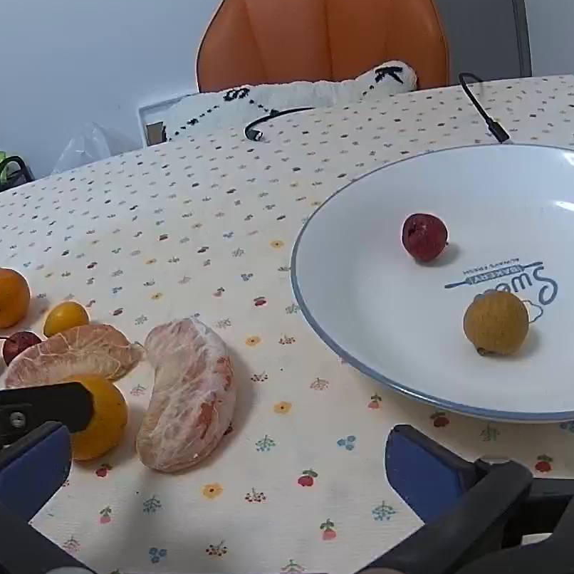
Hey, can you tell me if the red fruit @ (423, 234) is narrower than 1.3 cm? No.
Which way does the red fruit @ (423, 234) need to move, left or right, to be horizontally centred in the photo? Left.
